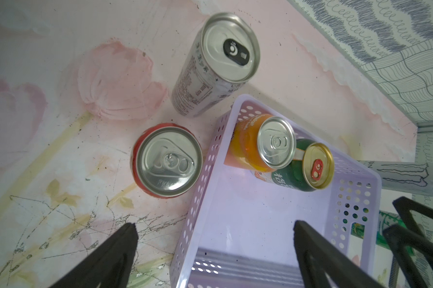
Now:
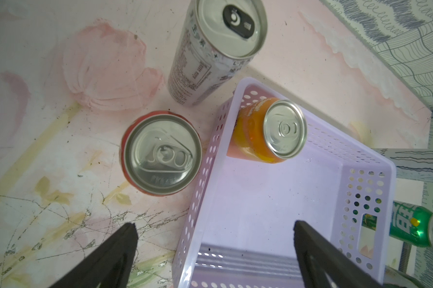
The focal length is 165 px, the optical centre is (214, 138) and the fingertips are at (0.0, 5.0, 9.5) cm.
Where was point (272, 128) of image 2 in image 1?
[265, 141]
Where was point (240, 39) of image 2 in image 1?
[237, 66]
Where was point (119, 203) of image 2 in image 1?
[123, 206]
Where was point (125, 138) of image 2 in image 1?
[137, 146]
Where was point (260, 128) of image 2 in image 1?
[254, 141]
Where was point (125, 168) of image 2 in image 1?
[136, 171]
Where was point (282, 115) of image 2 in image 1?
[274, 130]
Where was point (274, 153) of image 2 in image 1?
[266, 163]
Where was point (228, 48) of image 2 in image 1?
[227, 74]
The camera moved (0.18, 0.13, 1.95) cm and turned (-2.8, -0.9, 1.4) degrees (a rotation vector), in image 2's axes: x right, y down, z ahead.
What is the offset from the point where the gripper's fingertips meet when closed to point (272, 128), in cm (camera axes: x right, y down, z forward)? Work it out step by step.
In image 1: (265, 141)
Lens distortion: small
With the camera's turn undone = (265, 141) rotated by (2.8, 0.9, -1.4) degrees = (268, 132)
Shift in x = 268 - 272 = -4 px, too small to triangulate
Depth by eye ~ 15.6 cm
Right of the camera = (x - centre x) * depth / focal length = (272 - 214) * 15.6 / 165 = 5.5 cm
Down from the camera = (y - centre y) * depth / focal length = (128 - 138) * 15.6 / 165 = -0.9 cm
Offset = (right, down, depth) - fingertips = (5.5, -0.9, 15.6) - (0.0, 5.0, 9.5) = (5.5, -5.9, 6.1) cm
Between the fingers? no
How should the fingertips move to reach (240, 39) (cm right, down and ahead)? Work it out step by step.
In image 1: (237, 66)
Lens distortion: small
With the camera's turn undone = (237, 66) rotated by (2.8, 0.9, -1.4) degrees = (238, 55)
Shift in y = 55 - 39 = 16 px
Pixels from centre = 55 - 138 = -83 px
Depth = (focal length * move down - pixels from centre * move ahead) / shift = (165 * 0.13 - (-83) * 1.95) / 16 = (21.45 - (-161.85)) / 16 = 183.3 / 16 = 11.5 cm
Right of the camera ~ 1.8 cm
Down from the camera ~ -6.5 cm
Offset = (right, down, depth) - fingertips = (1.8, -6.5, 11.5) - (0.0, 5.0, 9.5) = (1.8, -11.5, 2.0) cm
Between the fingers? no
